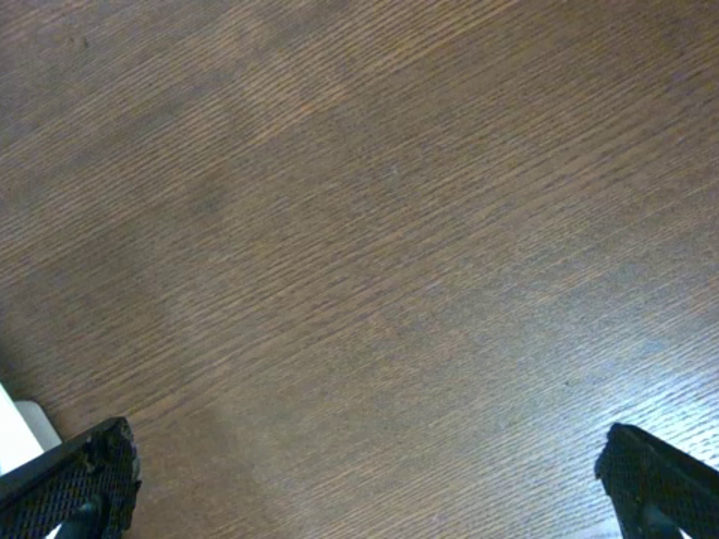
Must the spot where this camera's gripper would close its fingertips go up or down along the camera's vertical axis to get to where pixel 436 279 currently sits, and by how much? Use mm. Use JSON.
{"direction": "up", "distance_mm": 30}

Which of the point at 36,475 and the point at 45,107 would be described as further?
the point at 45,107

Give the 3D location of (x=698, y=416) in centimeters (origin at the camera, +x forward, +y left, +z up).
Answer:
(24.0, -17.1, -7.4)

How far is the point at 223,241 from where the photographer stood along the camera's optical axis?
0.250 m

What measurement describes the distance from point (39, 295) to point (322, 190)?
15.8cm

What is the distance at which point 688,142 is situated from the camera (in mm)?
238

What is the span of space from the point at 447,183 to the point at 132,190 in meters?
0.162

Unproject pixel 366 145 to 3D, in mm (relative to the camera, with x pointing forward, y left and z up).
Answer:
(246, -4, 63)

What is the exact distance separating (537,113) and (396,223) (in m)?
0.090

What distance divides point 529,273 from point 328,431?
0.426ft

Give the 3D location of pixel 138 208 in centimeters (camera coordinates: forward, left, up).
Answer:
(25.2, 11.4, 3.1)

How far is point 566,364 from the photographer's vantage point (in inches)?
9.54

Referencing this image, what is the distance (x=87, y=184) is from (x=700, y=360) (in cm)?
32.5

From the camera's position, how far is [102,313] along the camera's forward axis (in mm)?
253

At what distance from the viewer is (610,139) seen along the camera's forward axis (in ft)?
0.788

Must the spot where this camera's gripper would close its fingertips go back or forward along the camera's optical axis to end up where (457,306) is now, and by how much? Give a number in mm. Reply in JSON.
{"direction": "forward", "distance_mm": 150}

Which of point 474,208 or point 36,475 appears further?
point 474,208

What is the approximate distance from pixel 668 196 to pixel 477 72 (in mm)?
115

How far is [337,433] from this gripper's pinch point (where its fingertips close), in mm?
162

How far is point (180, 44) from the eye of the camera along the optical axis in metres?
0.250

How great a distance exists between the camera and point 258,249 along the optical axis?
249 mm

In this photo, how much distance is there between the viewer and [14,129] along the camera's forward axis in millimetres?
255

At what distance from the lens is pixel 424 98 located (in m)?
0.245

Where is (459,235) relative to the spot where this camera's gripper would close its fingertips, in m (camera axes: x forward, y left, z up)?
(0.149, -0.049, 0.051)
